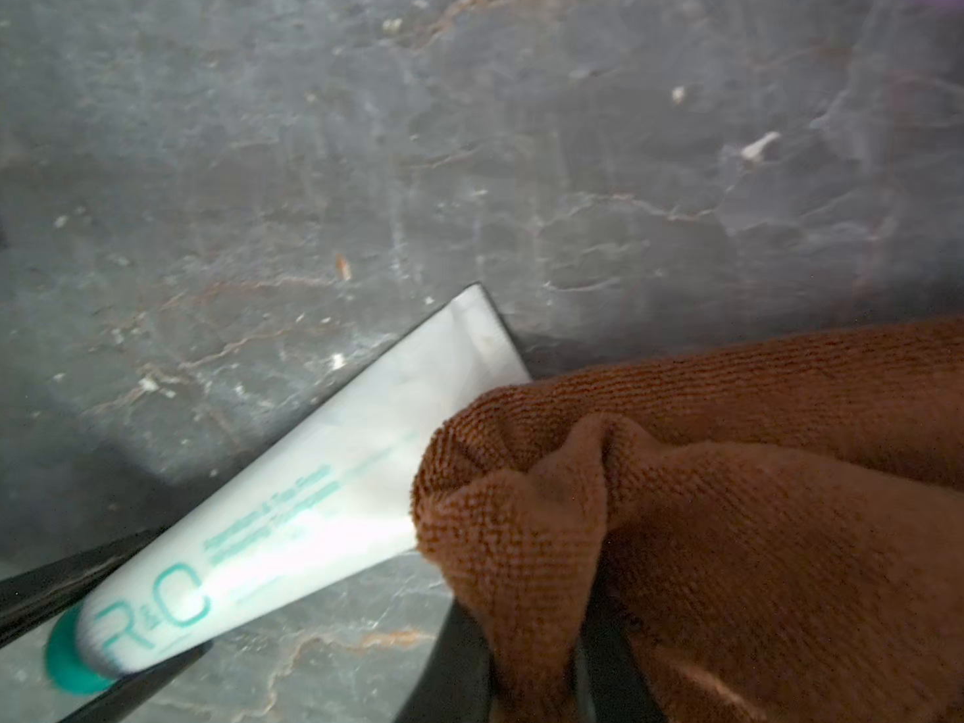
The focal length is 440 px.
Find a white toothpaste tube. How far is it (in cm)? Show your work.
Position in the image: (309, 516)
Endpoints: (103, 688), (517, 354)
Span in pixels = √((517 - 103)² + (688 - 354)²) = 532 px
True span ≈ 14.3 cm
Distance = focal length · true span / span in pixels = 440 · 14.3 / 532 = 11.8 cm
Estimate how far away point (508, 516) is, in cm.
6.7
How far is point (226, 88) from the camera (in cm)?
10.9
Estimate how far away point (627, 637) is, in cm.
7.0
